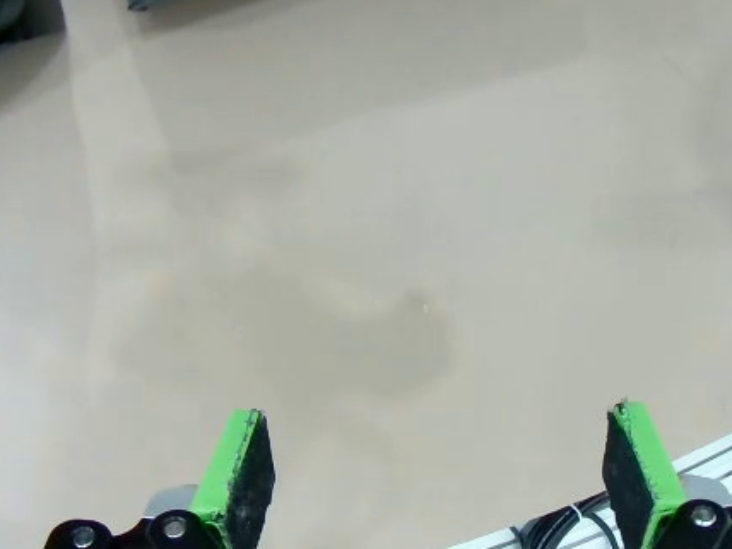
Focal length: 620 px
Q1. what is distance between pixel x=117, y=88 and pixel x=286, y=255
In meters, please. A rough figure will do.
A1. ~0.12 metres

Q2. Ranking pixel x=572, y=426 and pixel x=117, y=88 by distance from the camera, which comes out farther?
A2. pixel x=572, y=426

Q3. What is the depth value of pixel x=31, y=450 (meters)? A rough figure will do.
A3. ~0.31 metres

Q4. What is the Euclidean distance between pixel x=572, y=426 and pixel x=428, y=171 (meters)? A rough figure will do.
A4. ~0.16 metres

